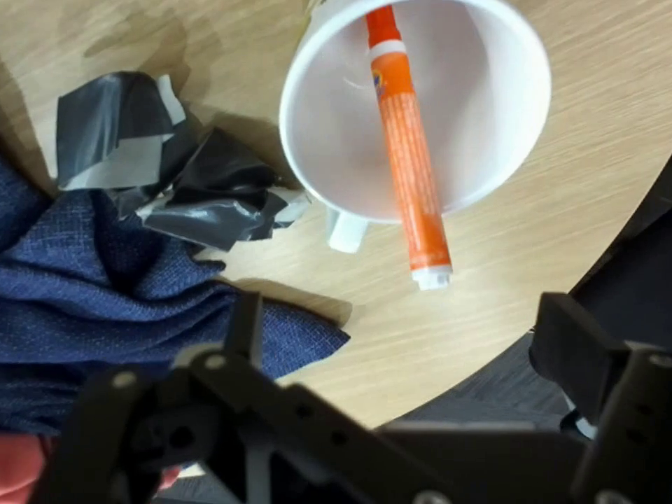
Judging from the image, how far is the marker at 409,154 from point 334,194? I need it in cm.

3.4 cm

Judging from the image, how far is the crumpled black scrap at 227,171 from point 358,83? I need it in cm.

8.6 cm

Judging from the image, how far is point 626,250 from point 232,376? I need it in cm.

81.4 cm

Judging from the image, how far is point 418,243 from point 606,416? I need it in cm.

10.7 cm

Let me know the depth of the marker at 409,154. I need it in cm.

20.0 cm

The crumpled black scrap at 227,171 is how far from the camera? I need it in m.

0.283 m

